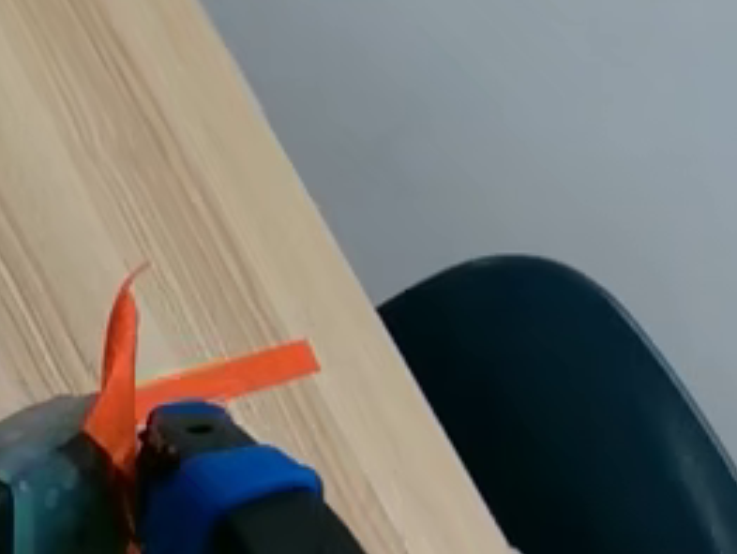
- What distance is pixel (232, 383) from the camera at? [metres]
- ~0.556 metres
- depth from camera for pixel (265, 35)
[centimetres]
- ~108.7 centimetres
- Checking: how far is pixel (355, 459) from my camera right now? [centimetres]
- ~58.1 centimetres
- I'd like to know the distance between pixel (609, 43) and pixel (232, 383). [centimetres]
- ~65.8 centimetres
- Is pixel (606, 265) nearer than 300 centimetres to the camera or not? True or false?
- true
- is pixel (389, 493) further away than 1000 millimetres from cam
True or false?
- false
